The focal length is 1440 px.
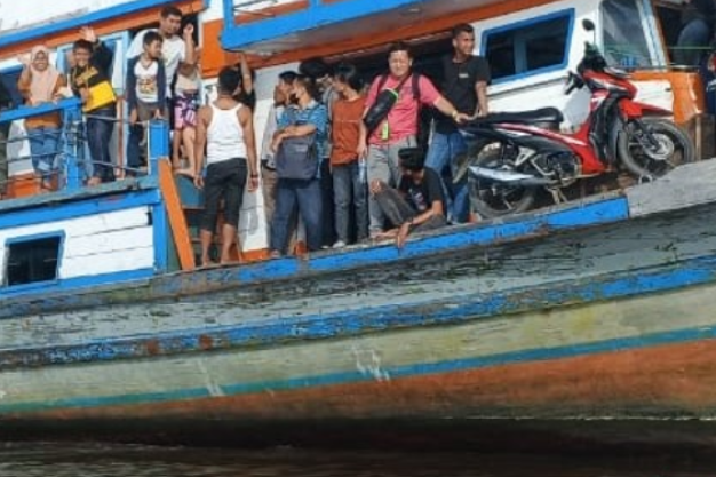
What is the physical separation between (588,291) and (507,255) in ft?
1.98

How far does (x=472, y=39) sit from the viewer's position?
11.1m

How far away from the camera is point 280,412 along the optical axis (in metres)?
11.2

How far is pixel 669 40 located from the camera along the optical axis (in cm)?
1132

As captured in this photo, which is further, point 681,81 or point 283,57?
point 283,57

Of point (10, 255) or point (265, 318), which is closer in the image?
point (265, 318)

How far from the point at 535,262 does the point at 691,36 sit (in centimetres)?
217

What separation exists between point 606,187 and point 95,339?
14.7 ft

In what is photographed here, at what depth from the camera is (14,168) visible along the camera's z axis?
1400 cm

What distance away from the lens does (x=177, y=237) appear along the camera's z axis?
11.9m

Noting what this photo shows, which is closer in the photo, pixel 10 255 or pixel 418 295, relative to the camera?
pixel 418 295

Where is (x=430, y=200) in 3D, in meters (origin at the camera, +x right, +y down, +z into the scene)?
(0.55, -0.29, 10.94)

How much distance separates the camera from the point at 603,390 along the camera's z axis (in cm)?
980

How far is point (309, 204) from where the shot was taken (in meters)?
11.5

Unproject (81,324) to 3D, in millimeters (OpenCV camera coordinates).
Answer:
(-2312, 719, 12042)

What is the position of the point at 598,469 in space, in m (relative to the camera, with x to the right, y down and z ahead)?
(1.64, 1.58, 10.07)

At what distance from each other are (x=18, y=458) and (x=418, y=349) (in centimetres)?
388

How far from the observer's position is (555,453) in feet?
34.5

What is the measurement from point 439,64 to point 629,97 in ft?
7.26

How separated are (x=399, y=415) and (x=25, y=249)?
427cm

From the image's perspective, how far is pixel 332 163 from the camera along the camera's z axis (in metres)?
11.3
